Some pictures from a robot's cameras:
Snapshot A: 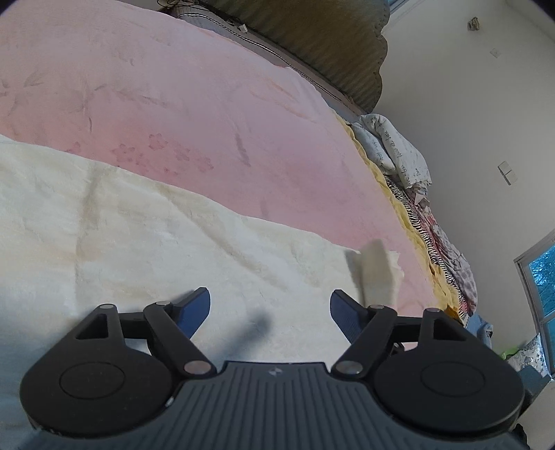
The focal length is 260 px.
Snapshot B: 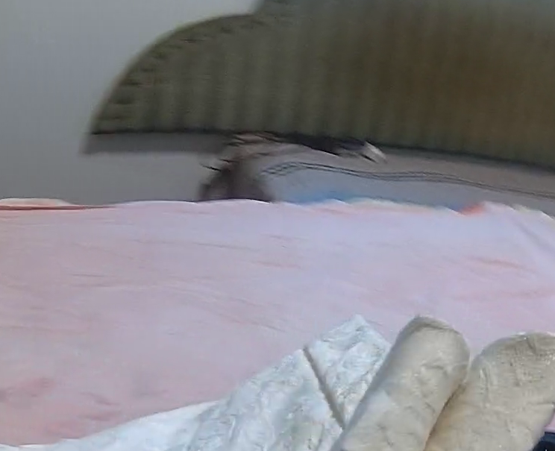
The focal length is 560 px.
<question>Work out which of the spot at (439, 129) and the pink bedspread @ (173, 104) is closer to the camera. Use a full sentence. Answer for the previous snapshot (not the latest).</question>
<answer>Out of the spot at (439, 129) and the pink bedspread @ (173, 104), closest to the camera is the pink bedspread @ (173, 104).</answer>
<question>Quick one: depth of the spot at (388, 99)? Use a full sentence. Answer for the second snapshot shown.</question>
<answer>The camera sees the spot at (388, 99) at a depth of 1.55 m.</answer>
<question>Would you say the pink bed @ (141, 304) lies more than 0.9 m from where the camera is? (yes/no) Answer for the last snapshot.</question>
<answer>No.</answer>
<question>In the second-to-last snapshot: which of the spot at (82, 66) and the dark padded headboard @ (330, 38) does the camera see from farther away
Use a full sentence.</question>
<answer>Comparing the spot at (82, 66) with the dark padded headboard @ (330, 38), the object at greater depth is the dark padded headboard @ (330, 38).</answer>
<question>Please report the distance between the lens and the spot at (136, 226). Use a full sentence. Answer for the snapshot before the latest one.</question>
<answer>In camera coordinates, the spot at (136, 226) has a depth of 0.14 m.</answer>
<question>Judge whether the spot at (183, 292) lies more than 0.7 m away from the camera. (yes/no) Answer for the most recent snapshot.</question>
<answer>No.</answer>
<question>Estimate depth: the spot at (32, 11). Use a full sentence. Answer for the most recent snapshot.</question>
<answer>The distance from the camera to the spot at (32, 11) comes out to 1.29 m.</answer>
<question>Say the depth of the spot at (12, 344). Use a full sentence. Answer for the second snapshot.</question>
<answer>From the lens, the spot at (12, 344) is about 0.41 m away.</answer>
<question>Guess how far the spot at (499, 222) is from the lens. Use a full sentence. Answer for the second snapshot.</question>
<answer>The camera is separated from the spot at (499, 222) by 0.85 m.</answer>
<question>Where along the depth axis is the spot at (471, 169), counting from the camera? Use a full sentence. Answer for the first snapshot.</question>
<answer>From where the picture was taken, the spot at (471, 169) is about 1.48 m away.</answer>
